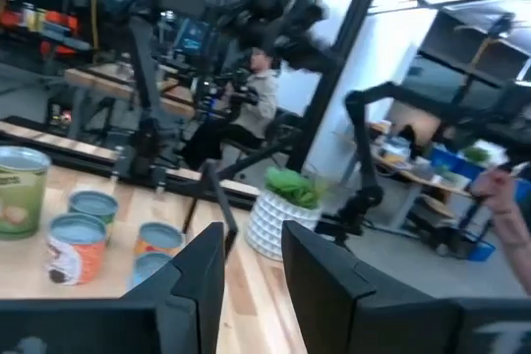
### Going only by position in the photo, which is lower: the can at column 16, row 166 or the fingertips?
the fingertips

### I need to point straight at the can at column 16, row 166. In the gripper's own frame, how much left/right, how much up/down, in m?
0.246 meters left, then 0.052 meters down

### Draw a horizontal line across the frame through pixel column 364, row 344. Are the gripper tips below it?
no

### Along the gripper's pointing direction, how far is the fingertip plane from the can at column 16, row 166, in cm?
about 24.5 centimeters

